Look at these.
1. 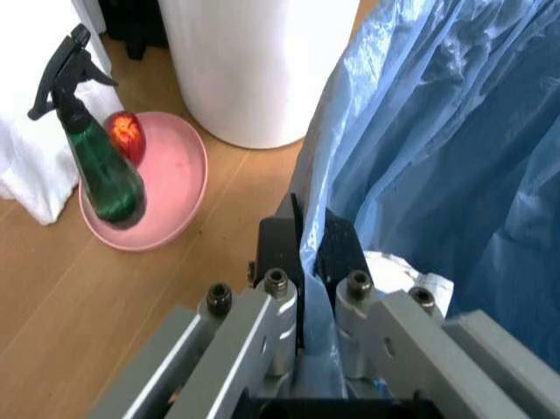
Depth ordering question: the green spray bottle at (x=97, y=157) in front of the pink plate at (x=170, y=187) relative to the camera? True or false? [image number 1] True.
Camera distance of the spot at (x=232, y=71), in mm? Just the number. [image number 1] 433
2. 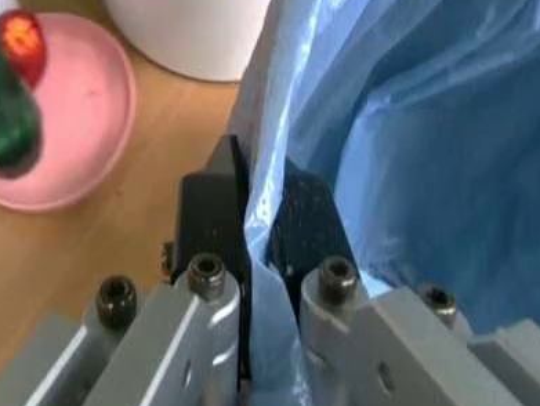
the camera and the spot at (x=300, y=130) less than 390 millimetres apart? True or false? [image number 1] False.
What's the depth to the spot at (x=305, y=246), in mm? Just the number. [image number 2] 105
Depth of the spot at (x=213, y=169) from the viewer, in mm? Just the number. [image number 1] 532
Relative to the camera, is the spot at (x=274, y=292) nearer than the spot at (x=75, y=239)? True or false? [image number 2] True.
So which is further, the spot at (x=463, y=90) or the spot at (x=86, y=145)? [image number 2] spot at (x=86, y=145)
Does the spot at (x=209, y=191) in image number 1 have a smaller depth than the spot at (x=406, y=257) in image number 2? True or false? False.
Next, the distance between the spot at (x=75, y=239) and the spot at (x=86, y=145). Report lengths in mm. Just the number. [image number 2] 85
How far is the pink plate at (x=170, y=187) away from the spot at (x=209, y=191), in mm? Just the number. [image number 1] 66
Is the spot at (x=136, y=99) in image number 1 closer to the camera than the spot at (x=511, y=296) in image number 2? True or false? False.
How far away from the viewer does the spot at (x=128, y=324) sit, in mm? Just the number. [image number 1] 422
